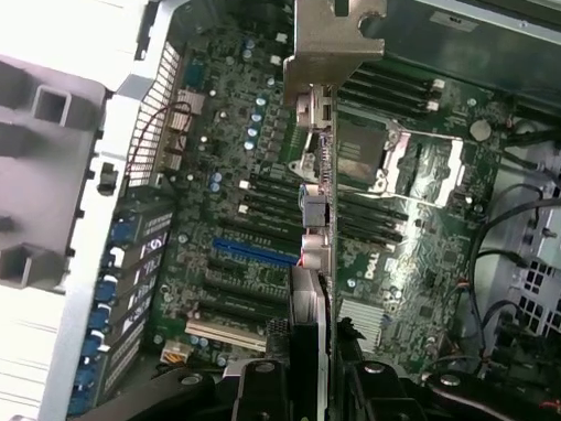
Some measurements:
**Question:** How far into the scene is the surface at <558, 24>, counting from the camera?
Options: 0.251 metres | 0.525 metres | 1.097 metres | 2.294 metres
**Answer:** 0.251 metres

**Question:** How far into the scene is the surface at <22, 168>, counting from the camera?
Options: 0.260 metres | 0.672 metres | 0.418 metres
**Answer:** 0.418 metres

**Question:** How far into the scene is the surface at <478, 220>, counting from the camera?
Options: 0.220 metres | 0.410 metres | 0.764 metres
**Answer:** 0.410 metres

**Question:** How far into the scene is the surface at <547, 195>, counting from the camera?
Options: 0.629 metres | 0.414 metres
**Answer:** 0.414 metres

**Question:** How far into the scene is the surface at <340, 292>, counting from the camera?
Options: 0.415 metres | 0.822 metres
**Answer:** 0.415 metres

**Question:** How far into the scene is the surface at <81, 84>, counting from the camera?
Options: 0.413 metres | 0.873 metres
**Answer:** 0.413 metres

